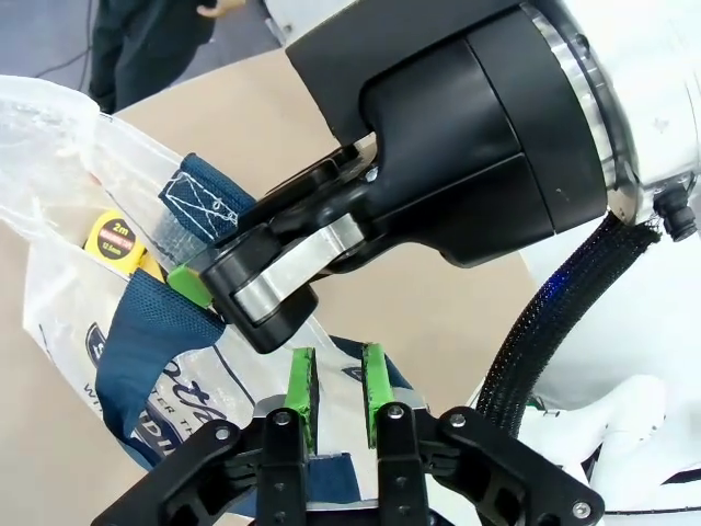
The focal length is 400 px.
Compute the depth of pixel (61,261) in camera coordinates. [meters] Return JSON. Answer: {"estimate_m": 0.304}
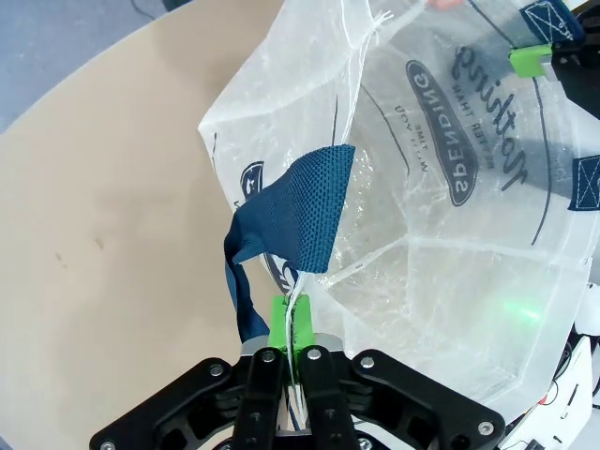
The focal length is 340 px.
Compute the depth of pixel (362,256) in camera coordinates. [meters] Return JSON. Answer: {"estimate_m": 0.400}
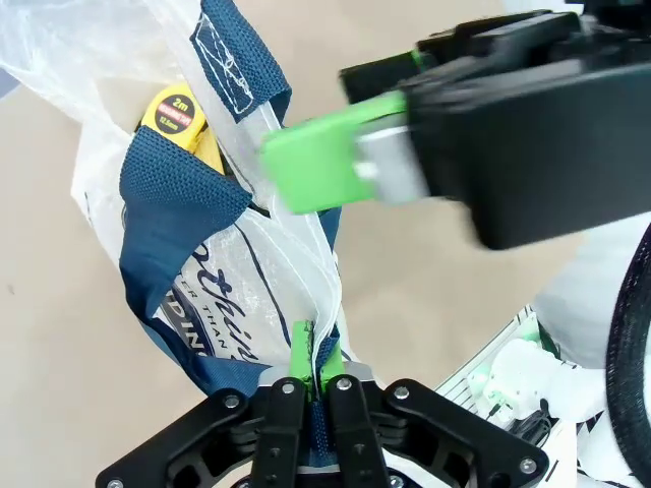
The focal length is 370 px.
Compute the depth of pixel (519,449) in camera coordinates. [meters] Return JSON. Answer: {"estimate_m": 0.075}
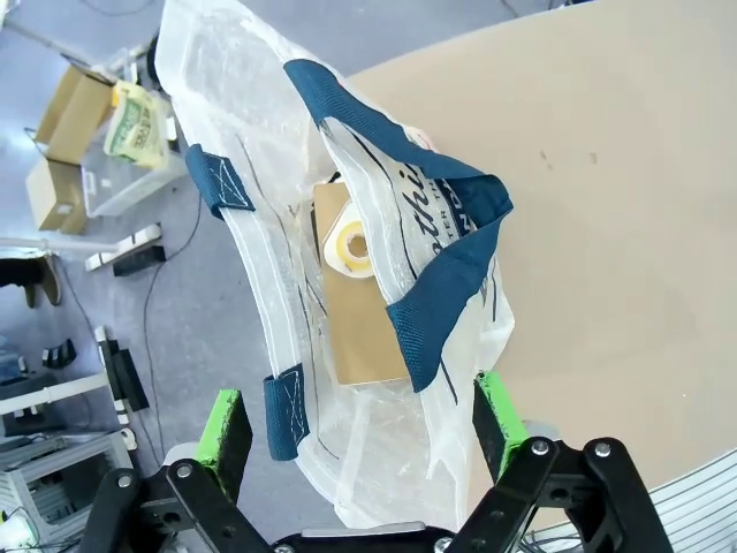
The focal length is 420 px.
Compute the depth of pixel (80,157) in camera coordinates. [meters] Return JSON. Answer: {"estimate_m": 1.509}
